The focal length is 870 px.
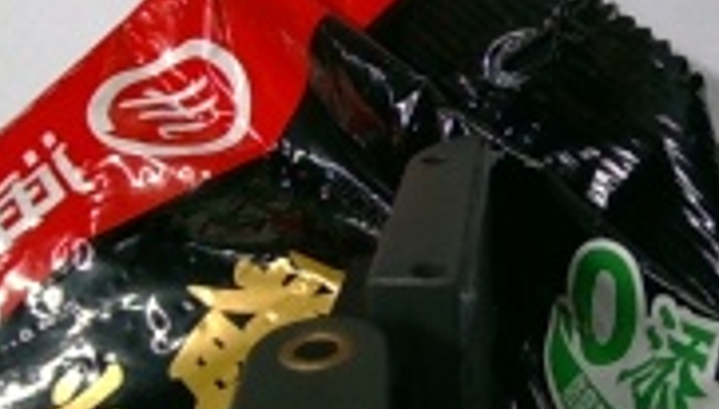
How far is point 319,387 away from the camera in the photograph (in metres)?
0.064

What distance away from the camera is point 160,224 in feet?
0.436

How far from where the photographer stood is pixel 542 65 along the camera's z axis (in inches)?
3.56

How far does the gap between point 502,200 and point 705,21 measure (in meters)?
0.071

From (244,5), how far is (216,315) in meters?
0.049

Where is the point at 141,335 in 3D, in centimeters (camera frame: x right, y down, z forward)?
(-2.8, 1.7, 12.6)

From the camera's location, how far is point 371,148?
0.384ft

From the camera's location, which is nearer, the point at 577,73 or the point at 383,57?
the point at 577,73

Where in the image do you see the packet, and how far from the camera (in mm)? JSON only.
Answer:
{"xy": [89, 248], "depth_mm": 135}

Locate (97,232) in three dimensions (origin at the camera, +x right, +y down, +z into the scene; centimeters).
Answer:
(-3.7, 0.4, 13.5)

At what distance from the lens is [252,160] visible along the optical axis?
13.3 centimetres

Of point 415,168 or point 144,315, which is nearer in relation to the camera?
point 415,168

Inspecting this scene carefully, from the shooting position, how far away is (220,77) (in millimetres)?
140

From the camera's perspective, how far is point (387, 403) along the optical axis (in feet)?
0.205

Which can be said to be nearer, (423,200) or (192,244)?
(423,200)

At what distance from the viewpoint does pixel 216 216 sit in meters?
0.131

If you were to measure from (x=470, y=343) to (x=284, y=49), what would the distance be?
3.00 inches
